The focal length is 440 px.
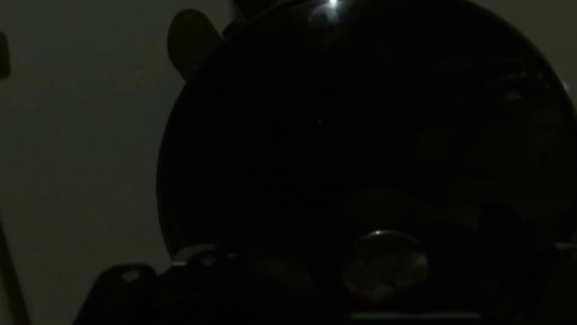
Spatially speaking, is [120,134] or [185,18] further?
[120,134]

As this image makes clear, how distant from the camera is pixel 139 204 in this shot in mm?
343

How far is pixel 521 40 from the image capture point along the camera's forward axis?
0.553ft

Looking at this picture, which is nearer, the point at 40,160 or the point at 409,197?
the point at 409,197

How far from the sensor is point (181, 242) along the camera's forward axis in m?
0.20

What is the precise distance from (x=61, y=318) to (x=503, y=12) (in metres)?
0.42

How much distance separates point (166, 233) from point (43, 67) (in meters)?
0.19

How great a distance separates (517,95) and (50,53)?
0.967 ft

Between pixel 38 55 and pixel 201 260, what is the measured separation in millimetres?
269

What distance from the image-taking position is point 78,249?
0.36 metres

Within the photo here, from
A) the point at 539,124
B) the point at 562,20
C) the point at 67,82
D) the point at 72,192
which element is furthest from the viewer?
the point at 72,192

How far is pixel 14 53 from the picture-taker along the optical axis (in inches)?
12.24

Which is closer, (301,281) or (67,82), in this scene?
(301,281)

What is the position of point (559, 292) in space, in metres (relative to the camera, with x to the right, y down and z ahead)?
(0.058, 0.028, 0.096)

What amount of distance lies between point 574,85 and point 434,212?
20.6 cm

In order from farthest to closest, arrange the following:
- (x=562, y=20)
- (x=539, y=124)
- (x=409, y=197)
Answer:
(x=562, y=20) → (x=539, y=124) → (x=409, y=197)

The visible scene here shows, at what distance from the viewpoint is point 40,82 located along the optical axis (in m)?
0.32

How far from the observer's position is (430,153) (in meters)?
0.18

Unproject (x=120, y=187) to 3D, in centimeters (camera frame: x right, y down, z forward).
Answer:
(-13.0, 1.9, 34.0)

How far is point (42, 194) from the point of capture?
0.35 meters

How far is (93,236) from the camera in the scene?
35.6cm

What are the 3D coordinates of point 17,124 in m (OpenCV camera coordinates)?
(-0.203, -0.029, 0.328)

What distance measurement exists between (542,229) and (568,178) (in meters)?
0.02
